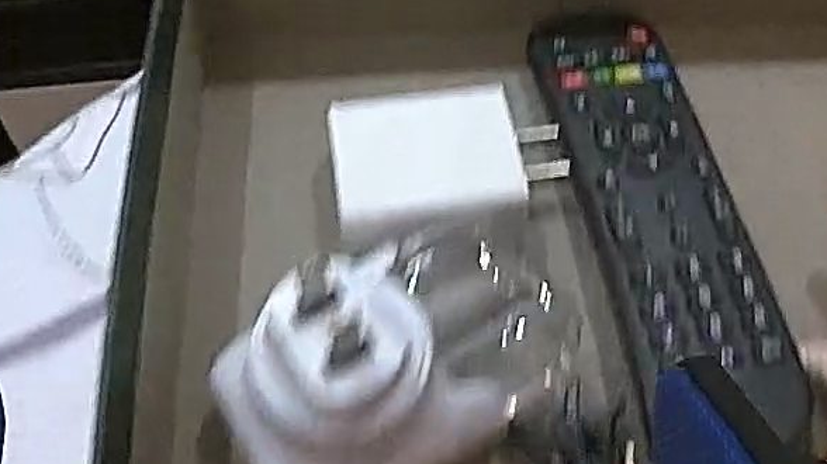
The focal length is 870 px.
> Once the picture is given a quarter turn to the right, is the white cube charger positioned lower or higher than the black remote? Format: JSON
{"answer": "higher"}
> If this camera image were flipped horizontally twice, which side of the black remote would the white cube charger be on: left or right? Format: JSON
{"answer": "left"}
